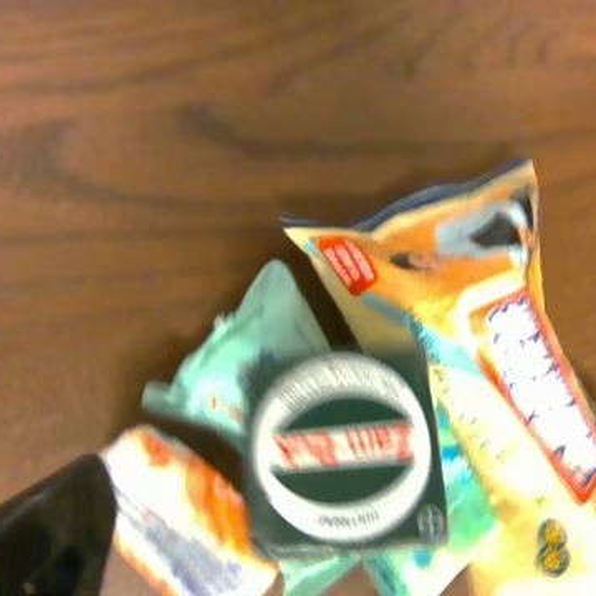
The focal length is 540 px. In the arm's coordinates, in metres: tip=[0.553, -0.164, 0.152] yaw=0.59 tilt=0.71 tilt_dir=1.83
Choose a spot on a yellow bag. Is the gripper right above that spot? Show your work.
Yellow bag: at (427, 270)
Going straight down, the gripper lands at: (299, 462)
Offset right in the image: about 0.051 m
Offset up in the image: about 0.073 m
Image right, in the arm's axes = (cos(yaw), sin(yaw)) = (cos(0.59), sin(0.59)) = (0.831, 0.556)
Image up, in the arm's axes = (-sin(yaw), cos(yaw)) = (-0.556, 0.831)
Move = offset right * image right + offset up * image up = 0.051 * (0.831, 0.556) + 0.073 * (-0.556, 0.831) = (0.002, 0.089) m
Goal = tip + move = (0.553, -0.164) + (0.002, 0.089) = (0.555, -0.075) m
Length of the move = sqrt(0.002^2 + 0.089^2) = 0.089 m
Lined up (within 0.02 m)? 0.089 >= 0.02, so no
